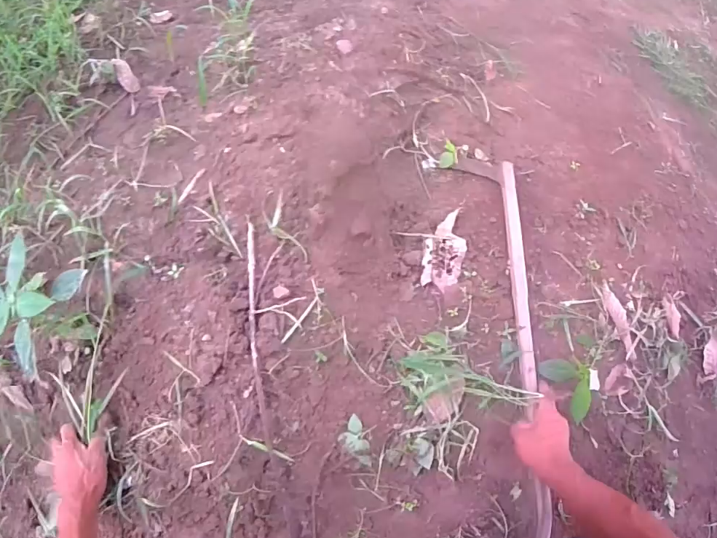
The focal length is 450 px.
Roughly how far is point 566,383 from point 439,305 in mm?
249

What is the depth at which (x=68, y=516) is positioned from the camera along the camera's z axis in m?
0.39

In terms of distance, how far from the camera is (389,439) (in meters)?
0.59

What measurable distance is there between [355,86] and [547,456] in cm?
66.8

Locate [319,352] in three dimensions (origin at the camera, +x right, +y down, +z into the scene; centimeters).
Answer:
(-5.1, 10.9, 57.9)

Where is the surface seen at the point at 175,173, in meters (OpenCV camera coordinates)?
(-0.319, -0.163, 0.724)

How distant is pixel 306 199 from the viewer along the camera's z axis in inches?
25.23

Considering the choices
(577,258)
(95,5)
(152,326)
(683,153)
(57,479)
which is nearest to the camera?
(57,479)

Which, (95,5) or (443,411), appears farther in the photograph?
(95,5)

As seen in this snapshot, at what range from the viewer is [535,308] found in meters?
0.69

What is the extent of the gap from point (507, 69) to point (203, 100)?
2.196 ft

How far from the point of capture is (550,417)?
0.56 m

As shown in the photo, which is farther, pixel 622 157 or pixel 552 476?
pixel 622 157

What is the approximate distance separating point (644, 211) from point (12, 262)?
1.12 meters

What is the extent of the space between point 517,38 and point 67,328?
1.15 m

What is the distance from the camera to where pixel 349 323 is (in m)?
0.62

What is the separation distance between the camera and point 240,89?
783mm

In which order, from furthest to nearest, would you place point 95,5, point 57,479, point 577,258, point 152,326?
point 95,5 > point 577,258 > point 152,326 > point 57,479

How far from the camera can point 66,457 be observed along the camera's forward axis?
0.46 metres

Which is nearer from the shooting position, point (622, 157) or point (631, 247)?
point (631, 247)

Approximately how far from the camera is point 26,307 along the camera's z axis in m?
0.45

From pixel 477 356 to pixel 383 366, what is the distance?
0.506 feet

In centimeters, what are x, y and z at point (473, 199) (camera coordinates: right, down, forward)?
(20.1, -11.9, 76.1)
